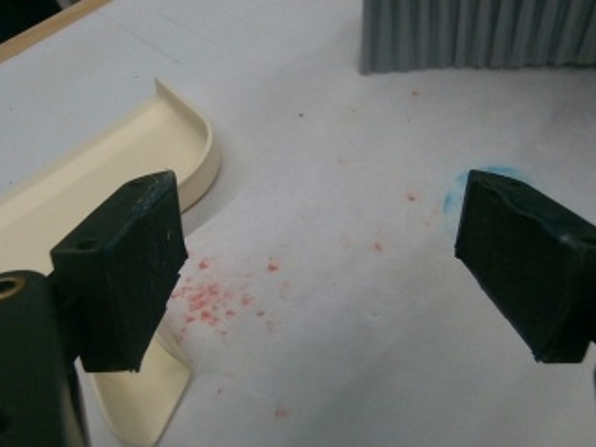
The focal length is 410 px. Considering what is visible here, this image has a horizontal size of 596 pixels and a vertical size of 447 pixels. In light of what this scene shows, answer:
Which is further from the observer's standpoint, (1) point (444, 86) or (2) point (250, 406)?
(1) point (444, 86)

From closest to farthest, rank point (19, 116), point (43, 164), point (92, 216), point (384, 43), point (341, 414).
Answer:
point (92, 216) < point (341, 414) < point (384, 43) < point (43, 164) < point (19, 116)

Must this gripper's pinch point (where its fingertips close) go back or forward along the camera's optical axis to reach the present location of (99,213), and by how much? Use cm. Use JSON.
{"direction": "back", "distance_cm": 2.0}

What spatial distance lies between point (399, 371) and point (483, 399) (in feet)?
0.09

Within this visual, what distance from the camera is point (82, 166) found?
24.0 centimetres

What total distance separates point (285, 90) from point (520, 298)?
194 mm

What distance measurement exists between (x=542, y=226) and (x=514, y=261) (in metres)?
0.01

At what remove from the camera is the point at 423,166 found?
0.19 m

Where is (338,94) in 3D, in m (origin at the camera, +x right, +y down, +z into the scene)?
(0.023, -0.075, 0.234)

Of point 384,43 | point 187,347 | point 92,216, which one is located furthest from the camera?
point 384,43

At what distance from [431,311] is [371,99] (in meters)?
0.13

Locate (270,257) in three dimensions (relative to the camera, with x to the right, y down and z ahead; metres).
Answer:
(-0.012, 0.015, 0.179)

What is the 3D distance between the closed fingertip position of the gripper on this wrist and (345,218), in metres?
0.08

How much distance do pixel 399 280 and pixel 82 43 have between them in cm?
33.4

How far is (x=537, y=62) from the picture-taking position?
0.697 ft

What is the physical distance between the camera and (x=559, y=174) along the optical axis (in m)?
0.17

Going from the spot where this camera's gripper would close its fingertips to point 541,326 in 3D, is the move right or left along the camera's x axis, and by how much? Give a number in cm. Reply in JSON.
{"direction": "right", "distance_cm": 4.4}

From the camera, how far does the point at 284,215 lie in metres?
0.19

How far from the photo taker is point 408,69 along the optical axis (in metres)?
0.23

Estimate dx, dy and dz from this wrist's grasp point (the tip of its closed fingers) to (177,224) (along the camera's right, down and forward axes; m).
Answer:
(-0.038, 0.005, 0.002)

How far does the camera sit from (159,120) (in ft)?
0.82

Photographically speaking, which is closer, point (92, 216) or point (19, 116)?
point (92, 216)

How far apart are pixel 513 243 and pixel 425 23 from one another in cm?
16.9

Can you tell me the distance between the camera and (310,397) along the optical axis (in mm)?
143

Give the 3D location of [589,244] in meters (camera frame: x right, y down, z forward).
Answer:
(0.053, 0.004, 0.073)

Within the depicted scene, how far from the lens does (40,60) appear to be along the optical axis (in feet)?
1.10

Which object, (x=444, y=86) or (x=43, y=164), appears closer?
(x=444, y=86)
